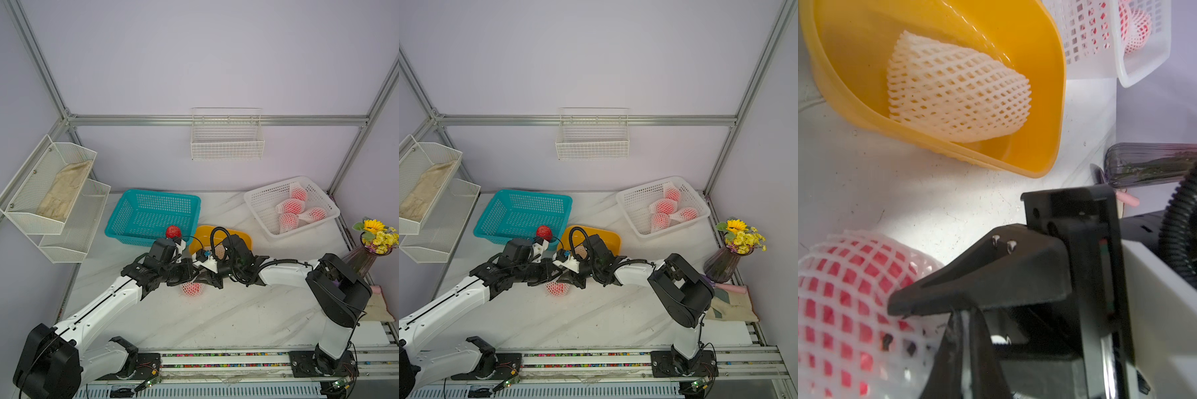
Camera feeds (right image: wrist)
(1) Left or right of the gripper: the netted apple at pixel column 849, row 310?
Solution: left
